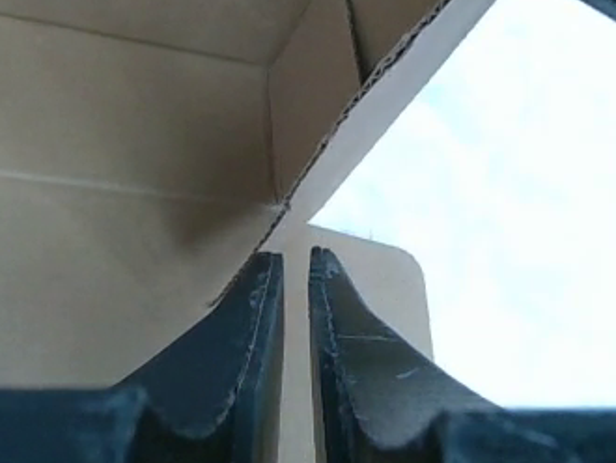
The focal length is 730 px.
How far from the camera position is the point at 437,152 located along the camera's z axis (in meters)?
0.30

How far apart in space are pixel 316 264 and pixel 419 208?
15.8 centimetres

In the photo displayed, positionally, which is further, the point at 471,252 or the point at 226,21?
the point at 471,252

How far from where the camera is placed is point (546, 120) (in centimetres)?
34.3

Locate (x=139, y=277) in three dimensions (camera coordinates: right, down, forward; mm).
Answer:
(-53, 14, 228)

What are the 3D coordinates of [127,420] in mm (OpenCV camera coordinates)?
(-10, 10, 40)

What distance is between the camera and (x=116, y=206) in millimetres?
231

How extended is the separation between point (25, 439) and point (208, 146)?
0.22 meters

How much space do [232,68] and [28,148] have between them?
0.08 meters

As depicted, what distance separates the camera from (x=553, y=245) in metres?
0.32

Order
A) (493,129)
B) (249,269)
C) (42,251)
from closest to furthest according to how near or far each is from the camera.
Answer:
1. (249,269)
2. (42,251)
3. (493,129)

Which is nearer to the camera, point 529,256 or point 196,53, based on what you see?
point 196,53

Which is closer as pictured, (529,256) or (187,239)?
(187,239)

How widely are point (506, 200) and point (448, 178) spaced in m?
0.03

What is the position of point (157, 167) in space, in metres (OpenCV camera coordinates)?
(-0.050, -0.022, 0.240)

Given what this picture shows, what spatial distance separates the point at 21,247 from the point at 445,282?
0.506ft

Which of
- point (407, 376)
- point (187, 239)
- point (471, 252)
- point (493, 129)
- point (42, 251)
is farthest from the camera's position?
point (493, 129)

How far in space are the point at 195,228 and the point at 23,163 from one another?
58mm

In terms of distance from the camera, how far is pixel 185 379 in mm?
84

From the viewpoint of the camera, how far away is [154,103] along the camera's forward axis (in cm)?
24.6

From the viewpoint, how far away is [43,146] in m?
0.23

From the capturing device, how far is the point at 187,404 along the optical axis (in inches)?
2.98

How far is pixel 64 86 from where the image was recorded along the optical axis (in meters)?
0.23
